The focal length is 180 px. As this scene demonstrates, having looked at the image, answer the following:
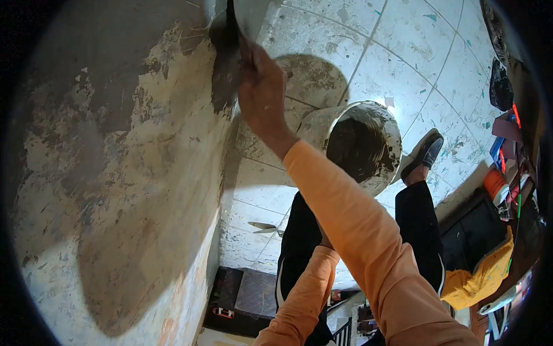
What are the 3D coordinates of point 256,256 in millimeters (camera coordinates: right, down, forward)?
(-173, 719, 1420)

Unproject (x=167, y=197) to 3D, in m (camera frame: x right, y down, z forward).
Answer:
(-0.179, 0.038, 0.251)

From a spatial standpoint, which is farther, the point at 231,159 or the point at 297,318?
the point at 231,159

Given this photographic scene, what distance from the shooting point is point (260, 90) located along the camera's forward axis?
226mm

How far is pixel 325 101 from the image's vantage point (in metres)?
0.55

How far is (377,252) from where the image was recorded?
0.19 metres

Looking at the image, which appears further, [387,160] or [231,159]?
[231,159]

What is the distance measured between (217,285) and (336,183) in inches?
78.65

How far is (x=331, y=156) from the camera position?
0.60 m

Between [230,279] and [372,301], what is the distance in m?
1.90

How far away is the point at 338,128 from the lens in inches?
22.19

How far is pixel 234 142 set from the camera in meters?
0.69

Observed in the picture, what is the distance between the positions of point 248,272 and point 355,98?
6.085ft

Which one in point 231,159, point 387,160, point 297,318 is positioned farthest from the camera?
point 231,159

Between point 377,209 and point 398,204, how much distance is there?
0.55 metres

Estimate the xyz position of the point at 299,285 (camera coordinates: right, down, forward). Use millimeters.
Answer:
(49, 241, 328)

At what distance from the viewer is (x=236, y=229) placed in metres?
1.17

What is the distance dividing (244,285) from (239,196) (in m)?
1.29

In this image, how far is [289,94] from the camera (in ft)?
1.80

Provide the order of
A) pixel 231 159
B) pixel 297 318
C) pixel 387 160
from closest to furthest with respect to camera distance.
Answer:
pixel 297 318
pixel 387 160
pixel 231 159

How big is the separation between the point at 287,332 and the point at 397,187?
76.4 centimetres

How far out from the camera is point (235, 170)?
0.79 meters
